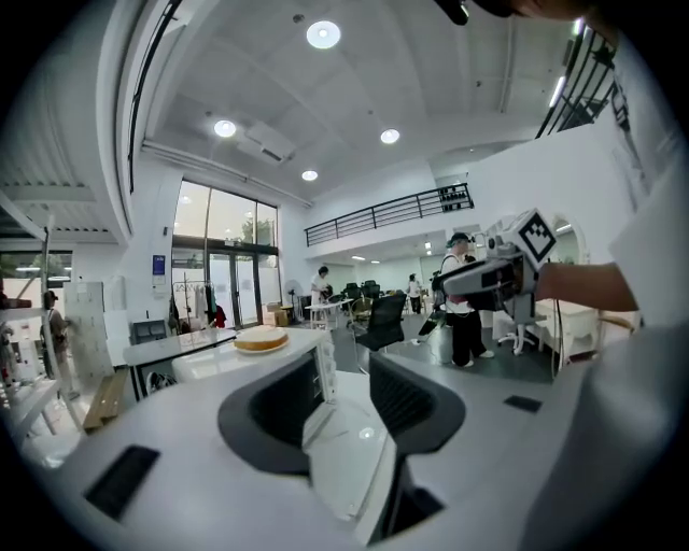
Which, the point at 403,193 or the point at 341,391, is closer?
the point at 341,391

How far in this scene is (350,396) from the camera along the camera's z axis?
52.5 centimetres

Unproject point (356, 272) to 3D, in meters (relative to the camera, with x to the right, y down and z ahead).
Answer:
(0.801, -0.189, 8.854)

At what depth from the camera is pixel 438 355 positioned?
80.54 inches

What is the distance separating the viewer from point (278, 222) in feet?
19.24

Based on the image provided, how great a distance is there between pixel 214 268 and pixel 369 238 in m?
4.85

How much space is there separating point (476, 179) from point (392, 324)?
417.7cm

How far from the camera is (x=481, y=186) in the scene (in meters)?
2.84

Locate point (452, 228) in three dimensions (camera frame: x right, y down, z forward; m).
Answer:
(3.148, -1.361, 4.021)

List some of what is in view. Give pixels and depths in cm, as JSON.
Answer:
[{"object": "oven", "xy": [303, 342], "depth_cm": 44.8}]

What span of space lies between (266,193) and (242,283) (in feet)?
10.78

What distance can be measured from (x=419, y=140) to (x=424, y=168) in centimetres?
95.8

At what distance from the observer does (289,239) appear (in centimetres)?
605.6

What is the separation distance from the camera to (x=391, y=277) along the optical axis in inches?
313.08

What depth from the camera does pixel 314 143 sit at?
440.3cm

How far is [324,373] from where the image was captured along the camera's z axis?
0.49 metres

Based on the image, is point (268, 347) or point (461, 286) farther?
point (268, 347)

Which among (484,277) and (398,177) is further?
(398,177)
